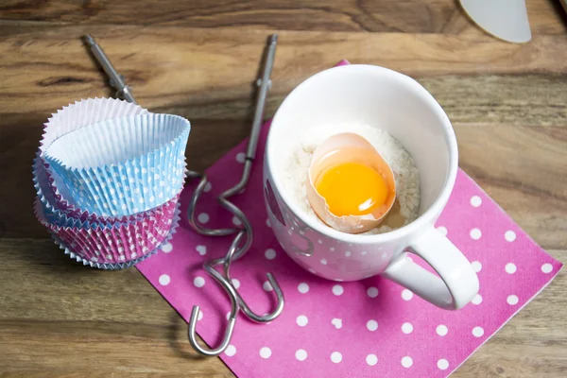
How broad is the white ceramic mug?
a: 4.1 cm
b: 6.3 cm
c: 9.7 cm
c
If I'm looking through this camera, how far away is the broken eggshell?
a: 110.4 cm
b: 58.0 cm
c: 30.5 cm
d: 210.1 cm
b
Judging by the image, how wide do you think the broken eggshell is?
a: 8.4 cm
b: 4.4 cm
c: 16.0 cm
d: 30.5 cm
b
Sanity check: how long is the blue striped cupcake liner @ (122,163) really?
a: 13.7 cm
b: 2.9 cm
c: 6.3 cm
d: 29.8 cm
c
